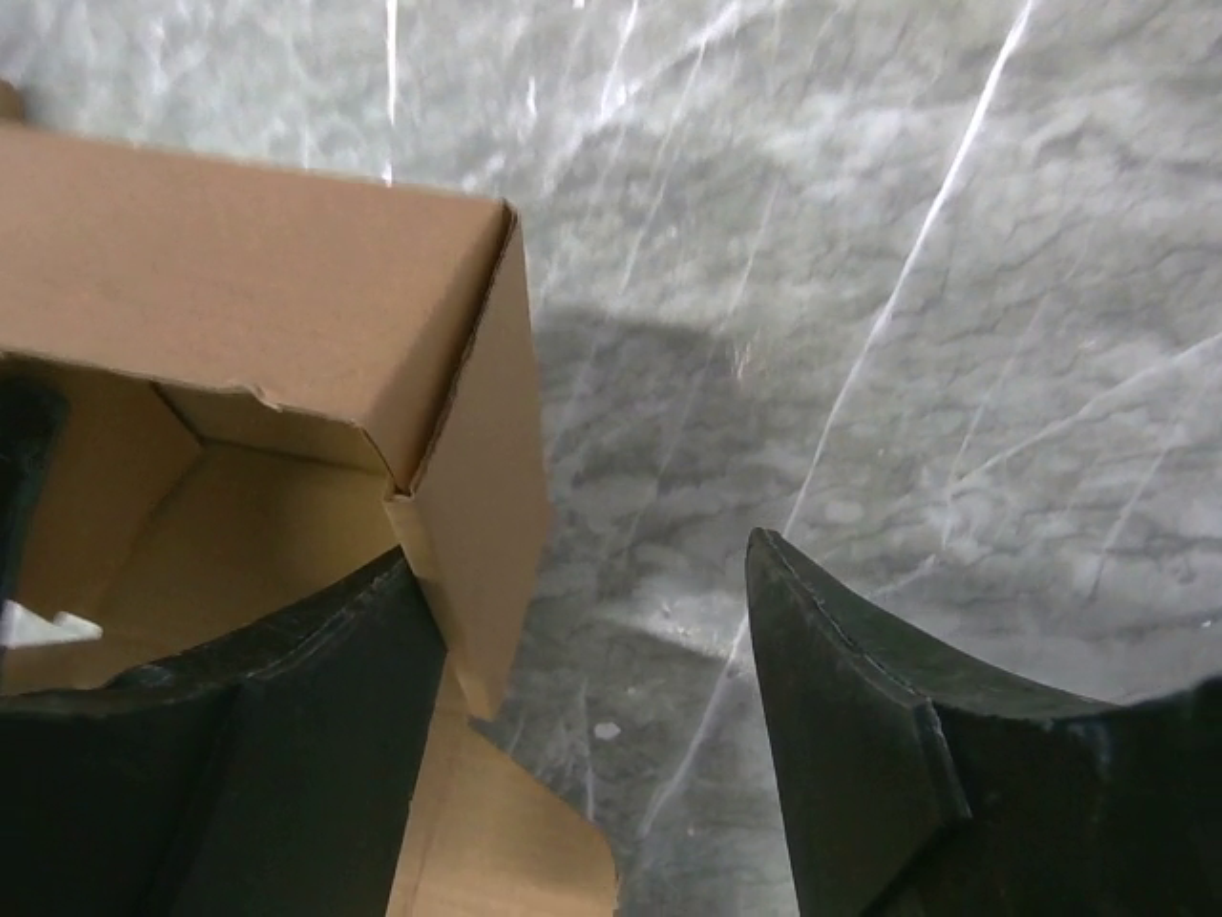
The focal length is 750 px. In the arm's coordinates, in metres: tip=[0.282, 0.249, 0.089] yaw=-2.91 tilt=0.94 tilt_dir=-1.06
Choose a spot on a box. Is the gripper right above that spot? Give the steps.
Box: pixel (291, 358)
Spot straight below the gripper: (700, 520)
Error right in the picture ~ -0.020 m
Error up in the picture ~ 0.030 m
Picture right, in the arm's axes = (cos(yaw), sin(yaw)) = (cos(-2.91), sin(-2.91)) = (-0.973, -0.230)
Picture up, in the arm's axes = (-sin(yaw), cos(yaw)) = (0.230, -0.973)
Move = error right * picture right + error up * picture up = -0.020 * (-0.973, -0.230) + 0.030 * (0.230, -0.973) = (0.026, -0.025) m
Target = tip + move = (0.282, 0.249) + (0.026, -0.025) = (0.308, 0.224) m
Length of the move = sqrt(0.026**2 + (-0.025)**2) = 0.036 m
Lined up (within 0.02 m)? 0.036 >= 0.02, so no
